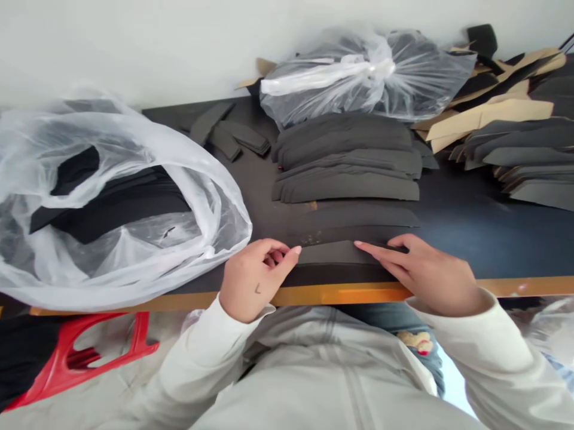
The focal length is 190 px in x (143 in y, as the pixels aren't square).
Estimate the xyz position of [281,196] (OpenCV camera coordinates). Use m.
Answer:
(-0.009, -0.040, 0.323)

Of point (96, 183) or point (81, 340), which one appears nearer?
point (96, 183)

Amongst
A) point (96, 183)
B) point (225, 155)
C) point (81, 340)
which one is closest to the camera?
point (96, 183)

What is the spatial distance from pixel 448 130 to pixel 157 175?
49.9 centimetres

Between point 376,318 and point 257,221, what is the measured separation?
32.6cm

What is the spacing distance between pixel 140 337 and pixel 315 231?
117.4cm

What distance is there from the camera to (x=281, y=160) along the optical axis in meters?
0.325

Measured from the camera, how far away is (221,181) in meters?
0.310

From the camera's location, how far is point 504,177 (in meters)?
0.296

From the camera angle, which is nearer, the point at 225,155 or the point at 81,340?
the point at 225,155

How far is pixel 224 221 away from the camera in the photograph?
0.324 m

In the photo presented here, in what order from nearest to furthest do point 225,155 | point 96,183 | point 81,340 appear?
point 96,183
point 225,155
point 81,340

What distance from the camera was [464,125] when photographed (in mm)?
316

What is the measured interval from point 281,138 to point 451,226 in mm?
321

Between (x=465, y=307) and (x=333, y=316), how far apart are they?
8.74 inches

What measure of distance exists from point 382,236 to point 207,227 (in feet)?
0.873

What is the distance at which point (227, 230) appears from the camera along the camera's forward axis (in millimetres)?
312

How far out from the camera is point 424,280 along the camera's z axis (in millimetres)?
211

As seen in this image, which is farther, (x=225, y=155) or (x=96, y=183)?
(x=225, y=155)

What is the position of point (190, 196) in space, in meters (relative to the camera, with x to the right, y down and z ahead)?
(-0.154, -0.040, 0.304)

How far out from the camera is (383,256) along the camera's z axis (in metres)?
0.247

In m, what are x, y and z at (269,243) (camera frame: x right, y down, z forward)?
(-0.023, 0.050, 0.253)

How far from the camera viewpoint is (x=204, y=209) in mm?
297
